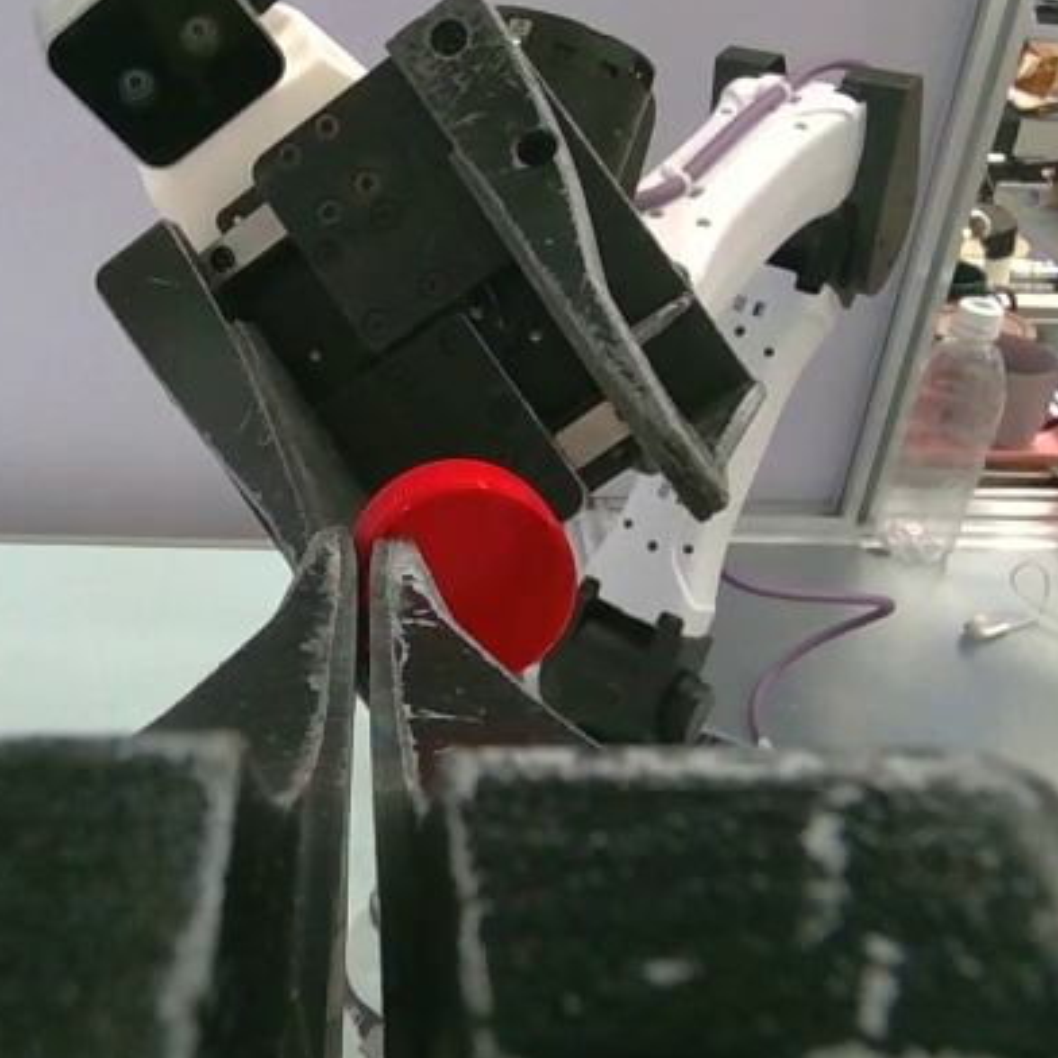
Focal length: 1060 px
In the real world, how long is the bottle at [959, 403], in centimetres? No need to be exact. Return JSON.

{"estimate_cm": 22}

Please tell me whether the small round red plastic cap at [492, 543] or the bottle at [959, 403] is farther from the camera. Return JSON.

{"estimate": "bottle"}

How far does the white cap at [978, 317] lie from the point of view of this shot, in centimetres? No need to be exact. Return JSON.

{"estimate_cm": 77}

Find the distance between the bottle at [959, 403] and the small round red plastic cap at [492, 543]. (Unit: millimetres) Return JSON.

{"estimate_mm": 777}

